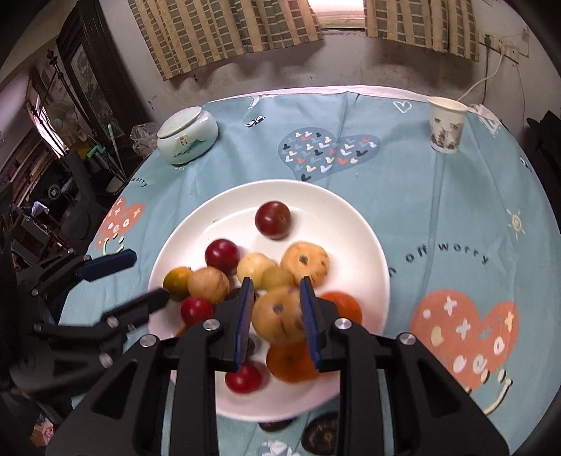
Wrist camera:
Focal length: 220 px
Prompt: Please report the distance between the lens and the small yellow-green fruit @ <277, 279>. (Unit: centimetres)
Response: Roughly 17.7 cm from the viewpoint.

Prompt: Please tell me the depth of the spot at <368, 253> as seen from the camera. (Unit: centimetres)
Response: 18.4 cm, roughly.

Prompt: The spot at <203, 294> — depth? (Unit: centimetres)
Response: Depth: 18.5 cm.

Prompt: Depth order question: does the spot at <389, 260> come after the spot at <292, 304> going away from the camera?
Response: Yes

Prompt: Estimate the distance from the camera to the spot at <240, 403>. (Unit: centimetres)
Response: Looks like 14.2 cm.

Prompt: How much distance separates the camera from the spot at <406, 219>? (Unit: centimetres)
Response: 21.9 cm.

